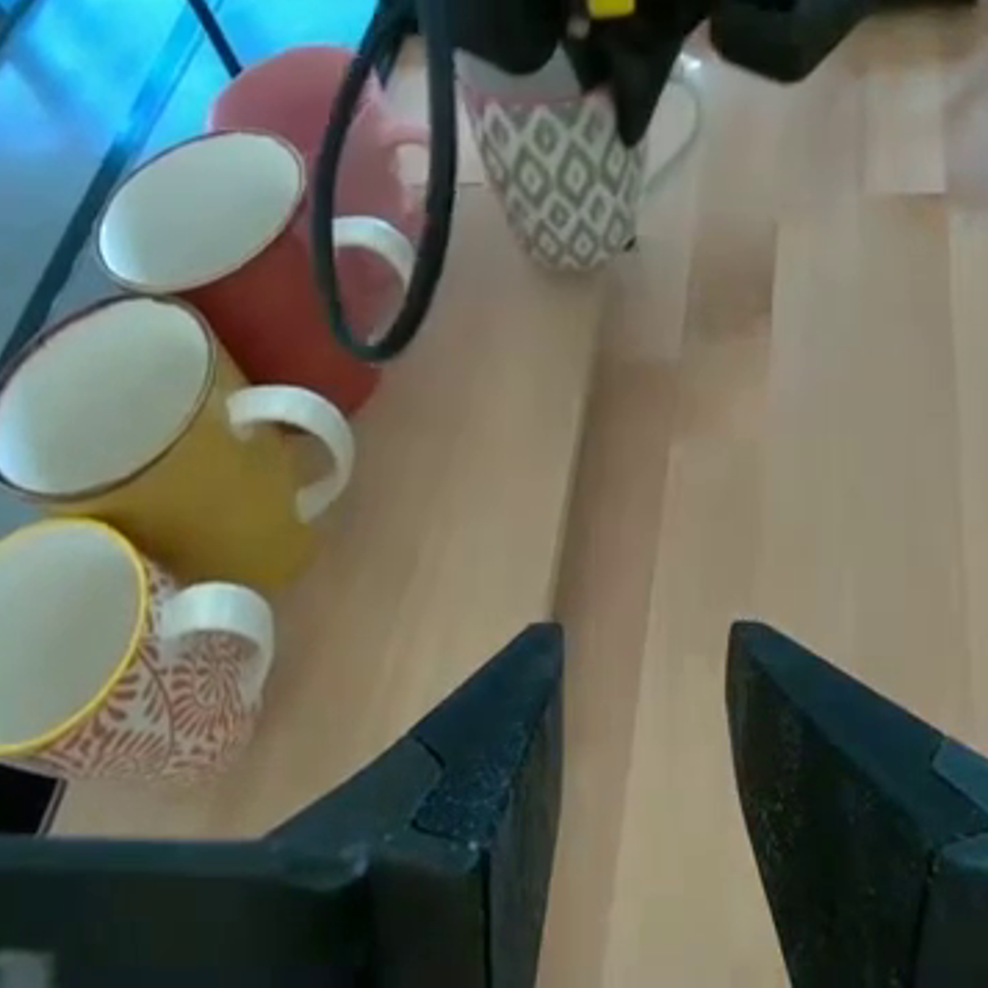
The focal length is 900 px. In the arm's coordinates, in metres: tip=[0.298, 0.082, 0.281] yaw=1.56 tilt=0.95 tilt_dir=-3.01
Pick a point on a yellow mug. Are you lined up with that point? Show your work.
Yellow mug: pixel (150, 446)
Going straight down, the gripper lands at: (732, 951)
Offset right in the picture: about -0.178 m
Offset up in the picture: about 0.144 m
Picture right, in the arm's axes = (cos(yaw), sin(yaw)) = (cos(1.56), sin(1.56)) = (0.011, 1.000)
Picture up, in the arm's axes = (-sin(yaw), cos(yaw)) = (-1.000, 0.011)
Move = offset right * picture right + offset up * picture up = -0.178 * (0.011, 1.000) + 0.144 * (-1.000, 0.011) = (-0.146, -0.176) m
Target = tip + move = (0.298, 0.082) + (-0.146, -0.176) = (0.152, -0.094) m
Distance to move = sqrt((-0.146)^2 + (-0.176)^2) = 0.229 m
Lined up (within 0.02 m)? 0.229 >= 0.02, so no
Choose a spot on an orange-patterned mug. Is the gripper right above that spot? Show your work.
Orange-patterned mug: pixel (81, 657)
Going straight down, the gripper lands at: (732, 951)
Offset right in the picture: about -0.206 m
Offset up in the picture: about 0.080 m
Picture right, in the arm's axes = (cos(yaw), sin(yaw)) = (cos(1.56), sin(1.56)) = (0.011, 1.000)
Picture up, in the arm's axes = (-sin(yaw), cos(yaw)) = (-1.000, 0.011)
Move = offset right * picture right + offset up * picture up = -0.206 * (0.011, 1.000) + 0.080 * (-1.000, 0.011) = (-0.082, -0.205) m
Target = tip + move = (0.298, 0.082) + (-0.082, -0.205) = (0.216, -0.123) m
Distance to move = sqrt((-0.082)^2 + (-0.205)^2) = 0.221 m
Lined up (within 0.02 m)? 0.221 >= 0.02, so no
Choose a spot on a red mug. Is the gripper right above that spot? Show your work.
Red mug: pixel (261, 242)
Going straight down, the gripper lands at: (732, 951)
Offset right in the picture: about -0.151 m
Offset up in the picture: about 0.236 m
Picture right, in the arm's axes = (cos(yaw), sin(yaw)) = (cos(1.56), sin(1.56)) = (0.011, 1.000)
Picture up, in the arm's axes = (-sin(yaw), cos(yaw)) = (-1.000, 0.011)
Move = offset right * picture right + offset up * picture up = -0.151 * (0.011, 1.000) + 0.236 * (-1.000, 0.011) = (-0.238, -0.148) m
Target = tip + move = (0.298, 0.082) + (-0.238, -0.148) = (0.060, -0.066) m
Distance to move = sqrt((-0.238)^2 + (-0.148)^2) = 0.280 m
Lined up (within 0.02 m)? 0.280 >= 0.02, so no
